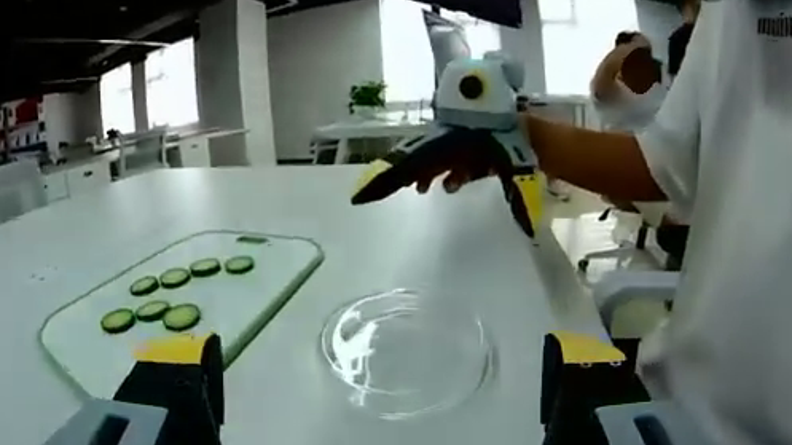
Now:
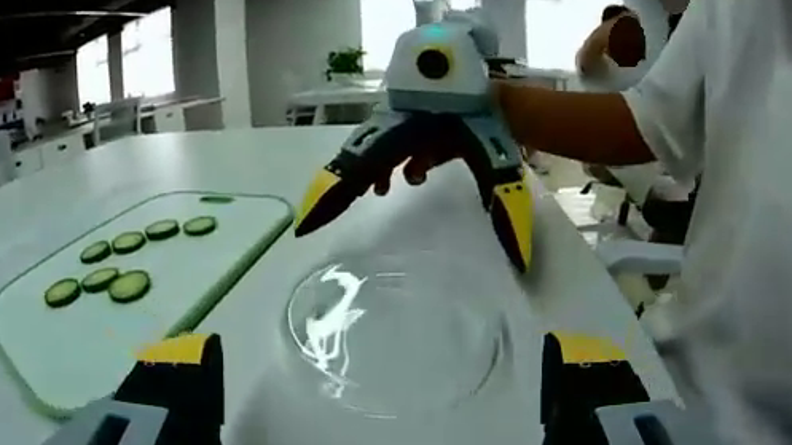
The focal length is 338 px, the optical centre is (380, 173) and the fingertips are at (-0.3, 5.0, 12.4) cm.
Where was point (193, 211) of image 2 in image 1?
[232, 250]
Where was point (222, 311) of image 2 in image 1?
[265, 338]
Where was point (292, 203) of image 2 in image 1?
[321, 245]
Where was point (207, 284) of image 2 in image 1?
[252, 315]
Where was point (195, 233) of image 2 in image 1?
[235, 271]
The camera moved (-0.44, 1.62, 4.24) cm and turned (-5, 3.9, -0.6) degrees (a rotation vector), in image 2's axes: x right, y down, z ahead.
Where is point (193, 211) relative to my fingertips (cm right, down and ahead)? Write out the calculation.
Match in image 1: (232, 250)
Lens distortion: too large to triangulate
Depth by eye ≈ 30.0 cm
Right of the camera ≈ -18.7 cm
Down from the camera ≈ 3.8 cm
Offset = (right, down, depth) - fingertips = (-18.7, 3.8, 30.0) - (-0.3, 5.0, 12.4) = (-18.4, -1.2, 17.6) cm
Is that point where the fingertips would close? no
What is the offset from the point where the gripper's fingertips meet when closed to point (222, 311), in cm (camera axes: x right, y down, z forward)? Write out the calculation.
Match in image 1: (265, 338)
Lens distortion: too large to triangulate
Depth by eye ≈ 16.8 cm
Right of the camera ≈ -9.1 cm
Down from the camera ≈ 8.0 cm
Offset = (right, down, depth) - fingertips = (-9.1, 8.0, 16.8) - (-0.3, 5.0, 12.4) = (-8.8, 3.0, 4.4) cm
Is that point where the fingertips would close? no
